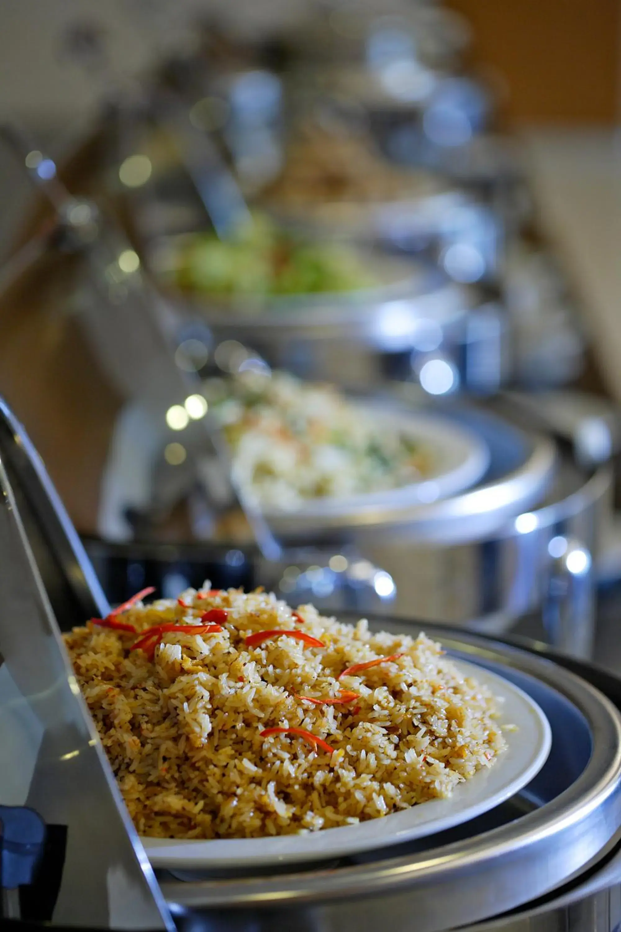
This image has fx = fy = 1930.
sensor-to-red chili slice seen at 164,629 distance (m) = 1.100
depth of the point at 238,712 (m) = 1.071
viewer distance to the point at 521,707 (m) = 1.137
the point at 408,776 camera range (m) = 1.075
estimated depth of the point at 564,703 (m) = 1.145
